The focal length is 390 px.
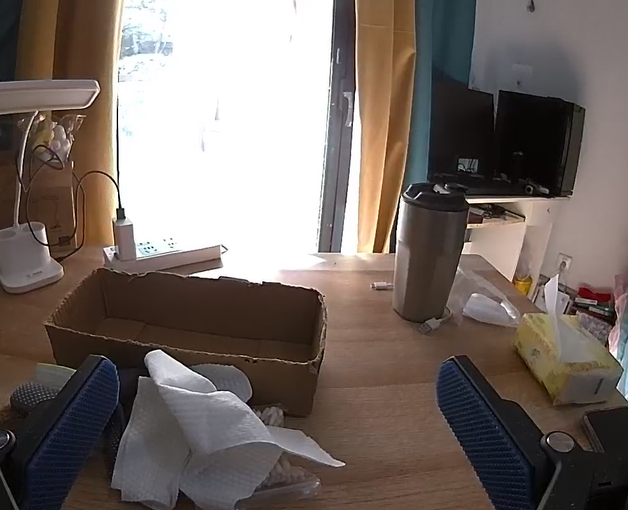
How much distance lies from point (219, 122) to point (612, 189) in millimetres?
1894

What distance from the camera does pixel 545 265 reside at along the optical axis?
191.6 centimetres

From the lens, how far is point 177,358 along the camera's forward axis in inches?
11.75

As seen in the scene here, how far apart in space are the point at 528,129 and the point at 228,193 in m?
1.427

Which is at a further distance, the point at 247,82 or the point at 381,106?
the point at 247,82

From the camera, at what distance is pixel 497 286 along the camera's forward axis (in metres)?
0.595

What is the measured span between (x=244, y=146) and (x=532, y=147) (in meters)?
1.333

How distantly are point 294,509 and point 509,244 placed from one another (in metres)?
1.606

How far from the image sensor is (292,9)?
1.282m

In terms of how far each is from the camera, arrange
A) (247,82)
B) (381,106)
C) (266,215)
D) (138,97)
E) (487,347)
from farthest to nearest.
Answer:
(266,215)
(247,82)
(138,97)
(381,106)
(487,347)

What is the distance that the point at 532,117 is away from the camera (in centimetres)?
160.4

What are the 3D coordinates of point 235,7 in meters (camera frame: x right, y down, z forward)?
(-0.274, -0.930, 1.250)

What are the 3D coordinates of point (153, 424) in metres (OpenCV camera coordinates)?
(-0.114, 0.125, 0.250)

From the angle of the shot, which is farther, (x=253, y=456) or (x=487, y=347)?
(x=487, y=347)

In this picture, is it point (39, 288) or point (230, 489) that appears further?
point (39, 288)

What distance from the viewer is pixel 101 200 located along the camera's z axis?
68.5 centimetres

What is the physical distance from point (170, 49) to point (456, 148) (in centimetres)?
130.0

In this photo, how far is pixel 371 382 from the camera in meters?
0.382

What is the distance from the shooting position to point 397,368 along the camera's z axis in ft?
1.333

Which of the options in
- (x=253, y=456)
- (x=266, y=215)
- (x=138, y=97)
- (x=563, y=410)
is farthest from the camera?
(x=266, y=215)

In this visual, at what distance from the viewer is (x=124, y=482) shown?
0.711 ft

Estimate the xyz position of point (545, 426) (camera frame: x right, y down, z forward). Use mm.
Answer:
(231, 168, 312)

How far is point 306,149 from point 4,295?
3.890 ft
